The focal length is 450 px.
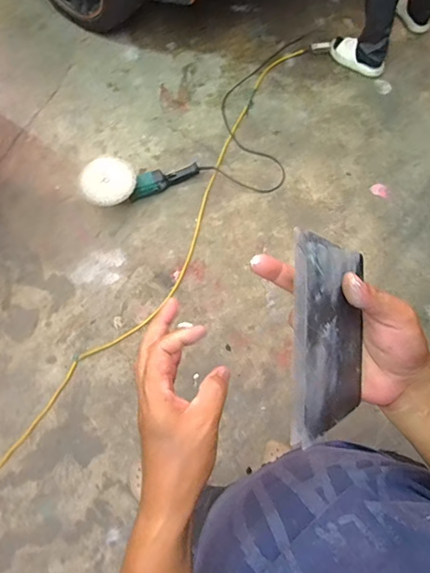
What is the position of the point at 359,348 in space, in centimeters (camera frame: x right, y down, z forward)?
(12.1, 5.2, 37.9)

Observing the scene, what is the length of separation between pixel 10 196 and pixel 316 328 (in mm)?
1952

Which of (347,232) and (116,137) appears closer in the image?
(347,232)

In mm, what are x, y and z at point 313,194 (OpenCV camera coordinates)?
(407, -377, 1869)

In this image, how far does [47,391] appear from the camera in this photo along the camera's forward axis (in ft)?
5.18

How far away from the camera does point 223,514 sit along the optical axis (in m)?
0.47

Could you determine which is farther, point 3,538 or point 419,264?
point 419,264

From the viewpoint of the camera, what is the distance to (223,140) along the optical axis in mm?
2008

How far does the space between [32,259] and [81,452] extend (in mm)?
792

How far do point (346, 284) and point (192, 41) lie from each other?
7.390 ft

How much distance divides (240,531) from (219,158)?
1.75 m

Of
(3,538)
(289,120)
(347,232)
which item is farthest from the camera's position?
(289,120)

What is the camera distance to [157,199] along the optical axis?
1922 millimetres

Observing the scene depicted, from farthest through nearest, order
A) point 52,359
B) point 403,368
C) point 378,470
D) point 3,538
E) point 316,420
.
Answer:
point 52,359
point 3,538
point 378,470
point 403,368
point 316,420

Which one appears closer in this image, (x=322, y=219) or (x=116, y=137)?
(x=322, y=219)

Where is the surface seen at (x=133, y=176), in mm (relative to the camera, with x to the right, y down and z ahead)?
(-324, -434, 1795)

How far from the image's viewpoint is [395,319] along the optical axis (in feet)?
1.15

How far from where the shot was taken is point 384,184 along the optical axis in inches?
74.10

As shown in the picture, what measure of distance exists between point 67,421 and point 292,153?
1.40 metres

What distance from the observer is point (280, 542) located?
376 mm

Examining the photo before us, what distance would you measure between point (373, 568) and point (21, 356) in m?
1.55

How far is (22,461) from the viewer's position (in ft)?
4.91

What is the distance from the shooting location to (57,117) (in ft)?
6.96
